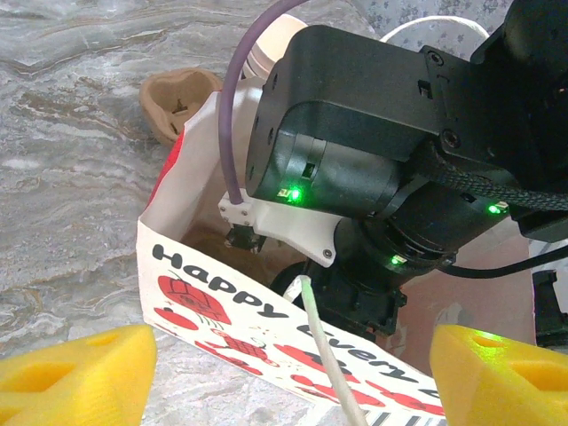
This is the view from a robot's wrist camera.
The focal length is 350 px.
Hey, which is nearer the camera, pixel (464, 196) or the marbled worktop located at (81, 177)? Pixel (464, 196), I think.
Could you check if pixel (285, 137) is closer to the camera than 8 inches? yes
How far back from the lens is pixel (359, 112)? The depth is 4.3 inches.
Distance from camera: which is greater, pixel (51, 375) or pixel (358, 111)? It's pixel (358, 111).
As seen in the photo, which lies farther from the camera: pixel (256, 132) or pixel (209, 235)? My answer is pixel (209, 235).
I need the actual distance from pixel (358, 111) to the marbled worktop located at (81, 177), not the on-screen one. Somewhere around 15.2 inches.
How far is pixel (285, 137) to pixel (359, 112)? Roughly 1.0 inches in a straight line.
